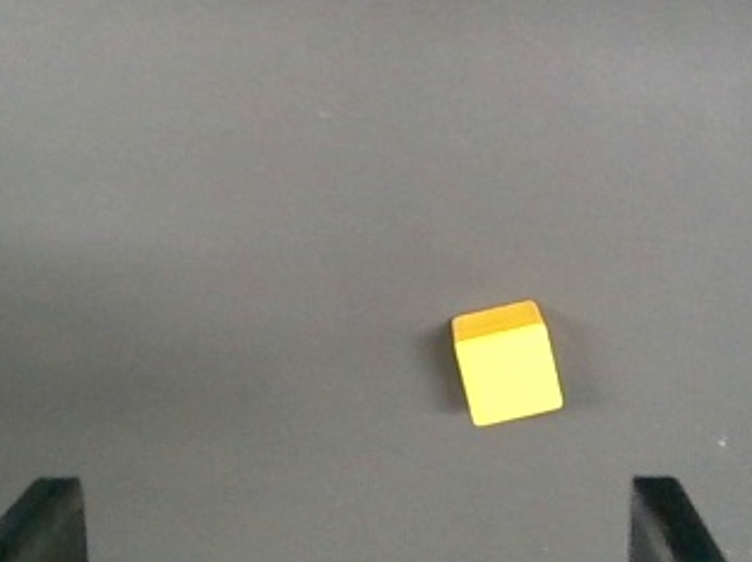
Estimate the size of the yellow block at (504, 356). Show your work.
Physical size ≈ 6.3 cm
Edges: (493, 307), (519, 417)
Size in pixels = √((519 - 493)² + (417 - 307)²) = 113 px
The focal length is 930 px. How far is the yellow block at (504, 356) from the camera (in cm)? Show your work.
Distance from the camera = focal length × physical size / size in pixels = 930 × 6.3 / 113 = 51.8 cm
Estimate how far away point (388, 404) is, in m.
0.559
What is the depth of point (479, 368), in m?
0.503
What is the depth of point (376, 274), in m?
0.548
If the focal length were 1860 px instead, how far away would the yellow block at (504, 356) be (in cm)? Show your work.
Distance from the camera = focal length × physical size / size in pixels = 1860 × 6.3 / 113 = 103.7 cm
